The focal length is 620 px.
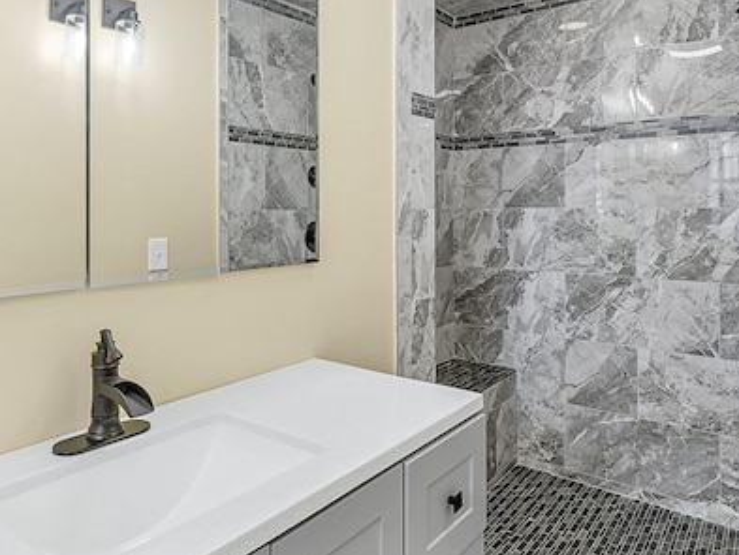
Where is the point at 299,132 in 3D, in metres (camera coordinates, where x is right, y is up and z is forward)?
(-0.19, 0.39, 1.67)

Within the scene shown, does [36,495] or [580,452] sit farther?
[580,452]

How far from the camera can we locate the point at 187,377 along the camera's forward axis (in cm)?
140

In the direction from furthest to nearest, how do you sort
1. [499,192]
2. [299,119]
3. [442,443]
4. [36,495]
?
1. [499,192]
2. [299,119]
3. [442,443]
4. [36,495]

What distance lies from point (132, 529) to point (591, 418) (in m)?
2.42

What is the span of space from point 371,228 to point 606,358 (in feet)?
5.14

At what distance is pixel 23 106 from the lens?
3.57 ft

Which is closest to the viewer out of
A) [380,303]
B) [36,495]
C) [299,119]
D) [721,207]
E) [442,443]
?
[36,495]

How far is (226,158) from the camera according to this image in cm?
148

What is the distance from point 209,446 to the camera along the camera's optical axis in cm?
124

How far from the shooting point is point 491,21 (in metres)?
3.17

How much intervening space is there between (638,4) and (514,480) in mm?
2242

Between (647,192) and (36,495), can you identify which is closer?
(36,495)

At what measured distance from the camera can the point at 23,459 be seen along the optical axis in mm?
1055

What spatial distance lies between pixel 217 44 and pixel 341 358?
0.92 meters

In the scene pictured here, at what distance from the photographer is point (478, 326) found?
330cm

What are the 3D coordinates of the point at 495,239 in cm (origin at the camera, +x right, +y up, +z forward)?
(64, 19, 321)

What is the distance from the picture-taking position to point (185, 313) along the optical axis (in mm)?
1400

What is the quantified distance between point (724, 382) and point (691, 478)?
0.45 metres

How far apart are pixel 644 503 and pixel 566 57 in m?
2.07

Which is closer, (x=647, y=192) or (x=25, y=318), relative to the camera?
(x=25, y=318)

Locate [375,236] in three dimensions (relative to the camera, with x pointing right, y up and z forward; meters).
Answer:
(0.01, 0.13, 1.95)

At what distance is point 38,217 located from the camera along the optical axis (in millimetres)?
1117
